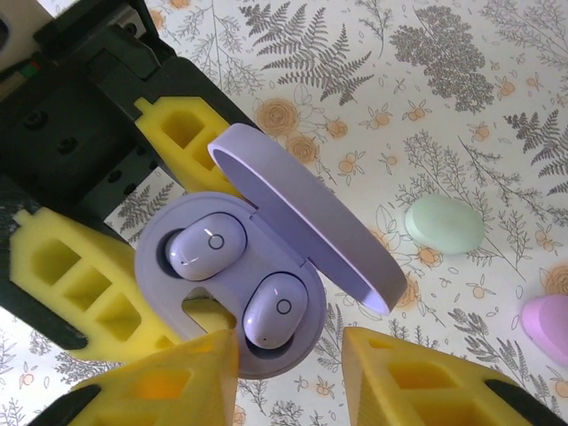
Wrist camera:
Would the pink pebble near (x=546, y=327) have to move rightward in the picture to reach its centre? no
From which side of the photo should a sideways-moving cover start so that the pale green egg-shaped pebble near (x=444, y=224) stays visible longer than the pink pebble near (x=546, y=327), right or left? right
Sorting detections by x ascending, would the pale green egg-shaped pebble near (x=444, y=224) come before or after an object sitting exactly at the image centre? after
